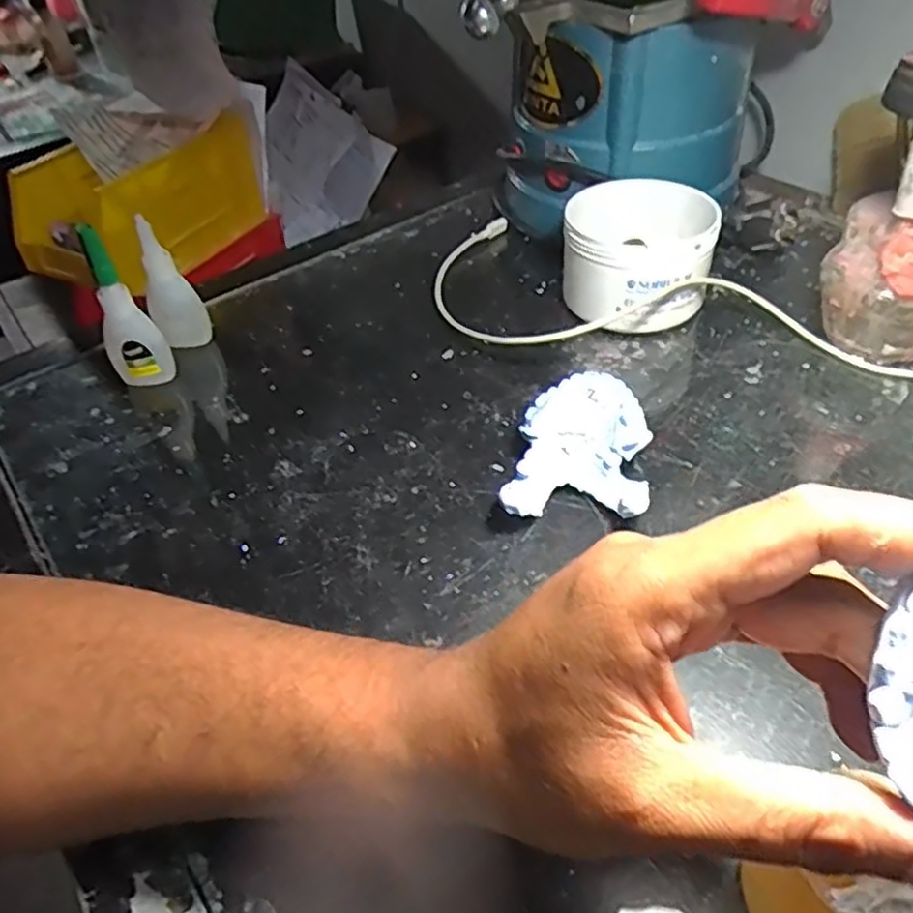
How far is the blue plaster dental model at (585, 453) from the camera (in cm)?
36.2
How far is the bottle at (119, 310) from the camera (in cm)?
42.7
